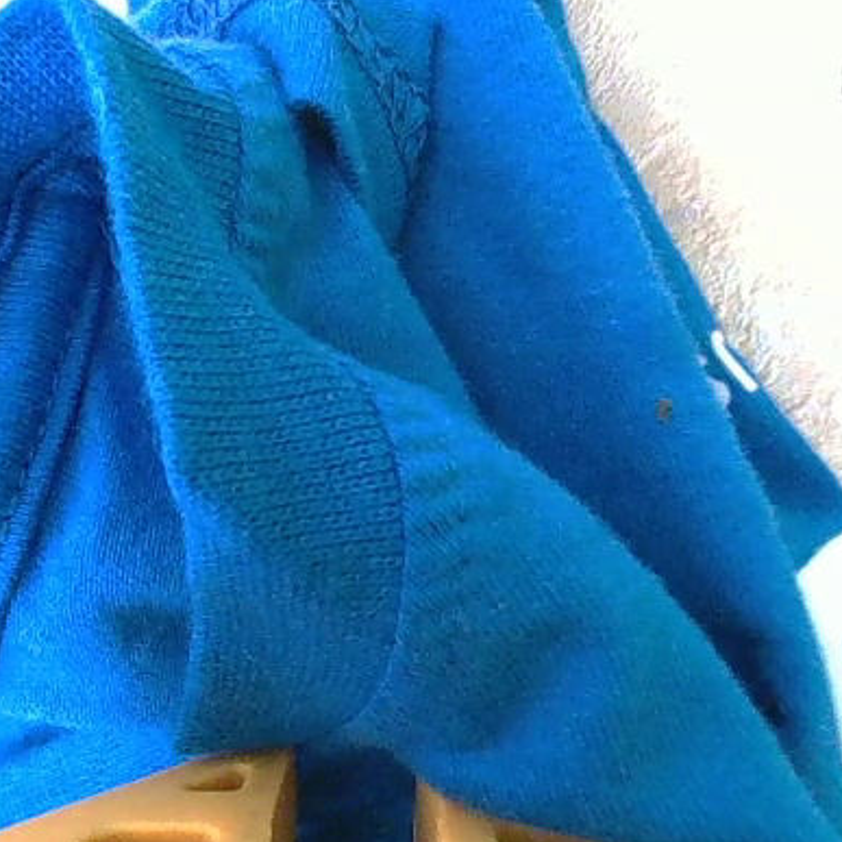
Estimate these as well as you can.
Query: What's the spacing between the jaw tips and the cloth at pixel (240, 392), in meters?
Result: The cloth at pixel (240, 392) is 0.048 m away.
